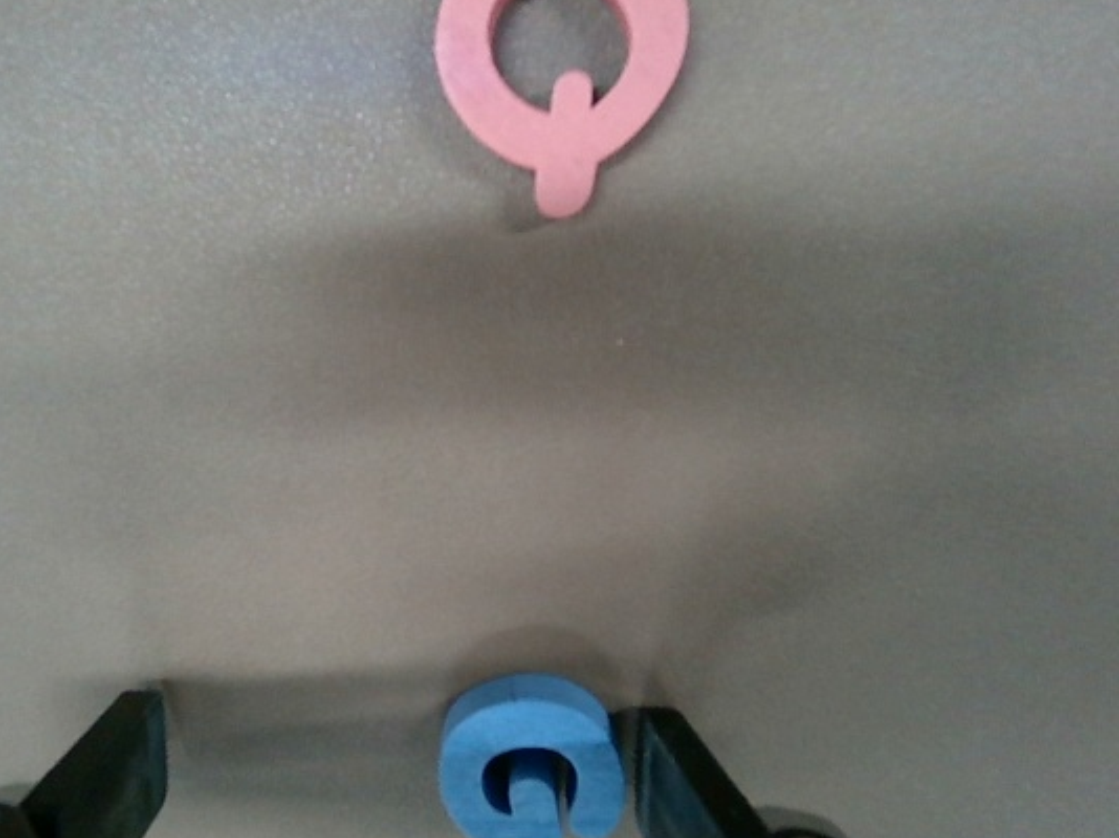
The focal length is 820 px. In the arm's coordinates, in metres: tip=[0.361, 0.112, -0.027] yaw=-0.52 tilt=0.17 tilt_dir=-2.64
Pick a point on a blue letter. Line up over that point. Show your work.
Blue letter: at (533, 765)
Spot straight below the gripper: (404, 737)
Offset right in the picture ≈ 0.026 m
Offset up in the picture ≈ 0.010 m (as if seen from straight overhead; perspective puts the point's pixel below the landing spot)
Picture right, in the arm's axes = (cos(yaw), sin(yaw)) = (cos(-0.52), sin(-0.52)) = (0.868, -0.497)
Picture up, in the arm's axes = (-sin(yaw), cos(yaw)) = (0.497, 0.868)
Move = offset right × picture right + offset up × picture up = 0.026 × (0.868, -0.497) + 0.010 × (0.497, 0.868) = (0.028, -0.004) m
Target = tip + move = (0.361, 0.112) + (0.028, -0.004) = (0.389, 0.108) m
Distance to move = √(0.028² + (-0.004)²) = 0.028 m
Lined up before the move (within 0.02 m)? 0.028 ≥ 0.02, so no
